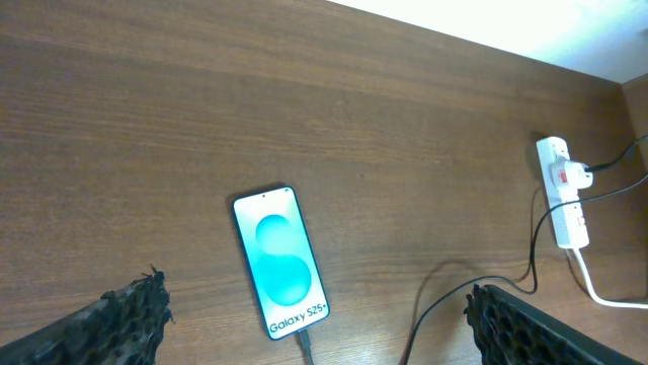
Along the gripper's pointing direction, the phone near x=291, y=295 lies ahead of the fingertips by 7.9 in.
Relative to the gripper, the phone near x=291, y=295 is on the left.
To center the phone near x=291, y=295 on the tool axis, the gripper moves 1.4 in to the left and 7.9 in down.
